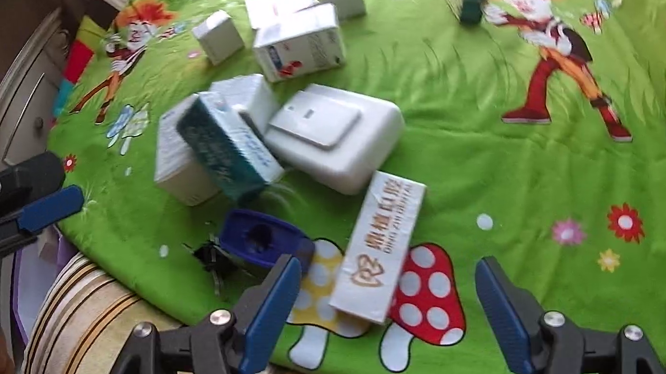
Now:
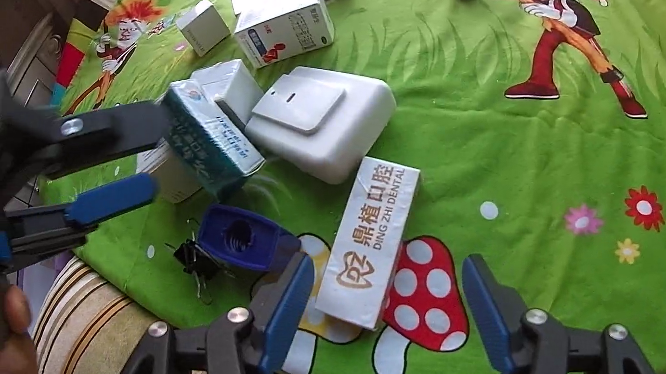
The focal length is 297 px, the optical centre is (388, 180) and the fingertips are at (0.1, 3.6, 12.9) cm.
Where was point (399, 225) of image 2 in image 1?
[407, 233]
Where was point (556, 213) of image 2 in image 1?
[544, 226]
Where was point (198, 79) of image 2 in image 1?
[220, 90]
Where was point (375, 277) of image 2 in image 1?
[385, 277]
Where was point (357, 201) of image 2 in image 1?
[369, 210]
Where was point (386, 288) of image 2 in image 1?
[394, 288]
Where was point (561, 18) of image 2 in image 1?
[556, 46]
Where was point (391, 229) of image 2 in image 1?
[400, 236]
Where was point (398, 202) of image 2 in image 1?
[406, 212]
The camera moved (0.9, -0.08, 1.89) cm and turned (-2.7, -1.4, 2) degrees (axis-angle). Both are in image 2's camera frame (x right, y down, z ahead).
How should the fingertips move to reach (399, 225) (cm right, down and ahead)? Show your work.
Same point in image 1: (407, 233)
Lens distortion: small
Corrected for the turn = (407, 233) rotated by (2.7, 1.4, -2) degrees = (416, 218)
Parallax in x = 416 - 399 = 17 px
Pixels from centre = 416 - 388 = 28 px
Depth = (focal length * move right - pixels from centre * move ahead) / parallax = (297 * 0.9 - 28 * 1.89) / 17 = (267.3 - 52.92) / 17 = 214.38 / 17 = 12.6 cm
Right of the camera = (x - centre x) * depth / focal length = (399 - 388) * 12.6 / 297 = 0.5 cm
Down from the camera = (y - centre y) * depth / focal length = (225 - 180) * 12.6 / 297 = 1.9 cm
Offset = (right, down, depth) - fingertips = (0.5, 1.9, 12.6) - (0.1, 3.6, 12.9) = (0.4, -1.7, -0.3) cm
Between the fingers? maybe
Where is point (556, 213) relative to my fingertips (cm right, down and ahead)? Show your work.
Same point in image 1: (544, 226)
Lens distortion: too large to triangulate
Depth ≈ 14.0 cm
Right of the camera ≈ 9.0 cm
Down from the camera ≈ 1.8 cm
Offset = (right, down, depth) - fingertips = (9.0, 1.8, 14.0) - (0.1, 3.6, 12.9) = (8.9, -1.8, 1.1) cm
Between the fingers? no
